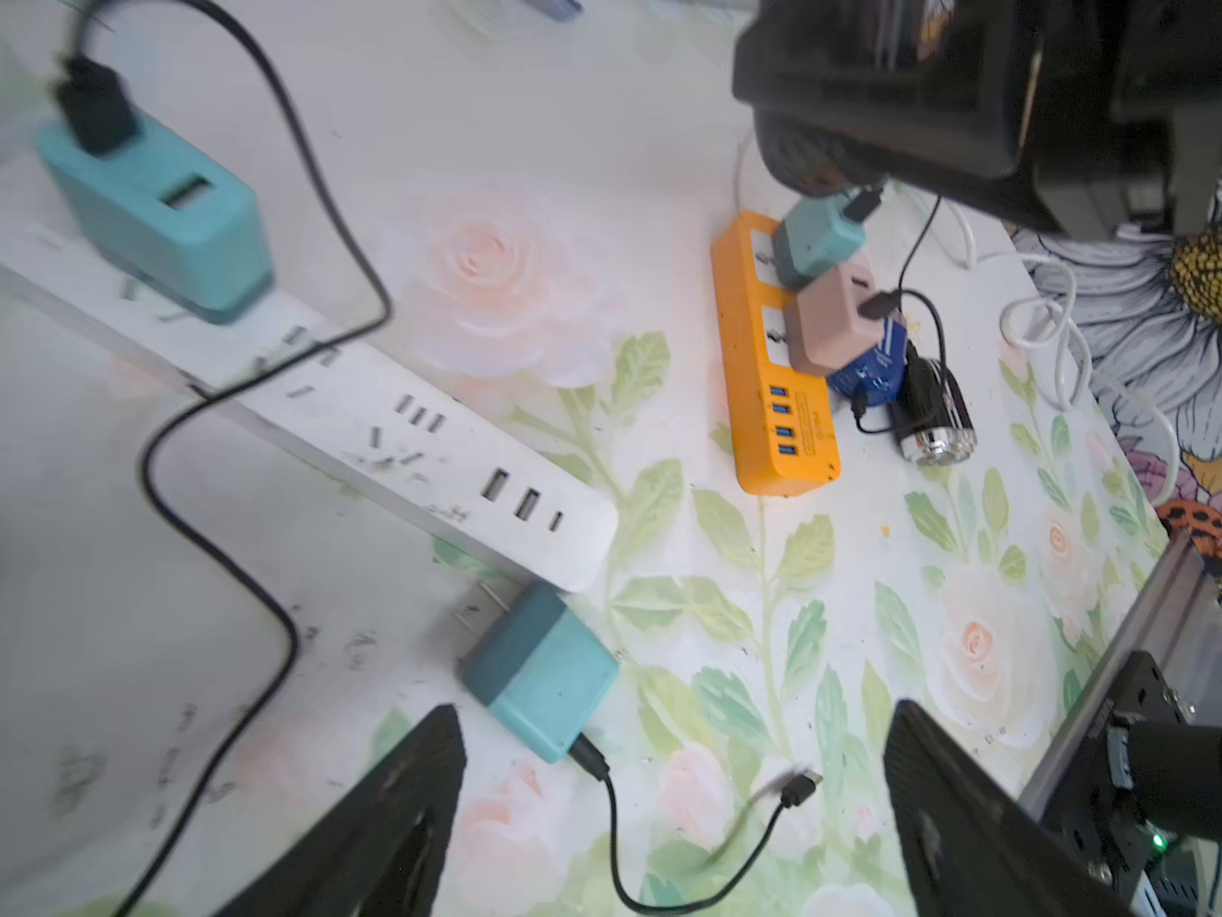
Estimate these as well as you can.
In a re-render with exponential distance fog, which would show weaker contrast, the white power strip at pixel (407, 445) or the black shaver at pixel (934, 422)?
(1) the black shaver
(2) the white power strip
1
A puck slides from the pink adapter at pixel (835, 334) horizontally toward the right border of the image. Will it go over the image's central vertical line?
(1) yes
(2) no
2
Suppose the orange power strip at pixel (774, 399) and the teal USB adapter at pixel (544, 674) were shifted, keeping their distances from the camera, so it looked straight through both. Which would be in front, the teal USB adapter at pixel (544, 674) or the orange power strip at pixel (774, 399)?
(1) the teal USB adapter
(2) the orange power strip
1
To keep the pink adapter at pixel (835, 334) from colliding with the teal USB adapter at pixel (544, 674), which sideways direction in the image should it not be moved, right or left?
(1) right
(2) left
2
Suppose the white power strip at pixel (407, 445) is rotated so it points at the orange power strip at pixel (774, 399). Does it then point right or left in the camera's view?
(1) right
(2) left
1
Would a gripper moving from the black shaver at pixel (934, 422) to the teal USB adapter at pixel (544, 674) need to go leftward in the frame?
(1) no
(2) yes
2
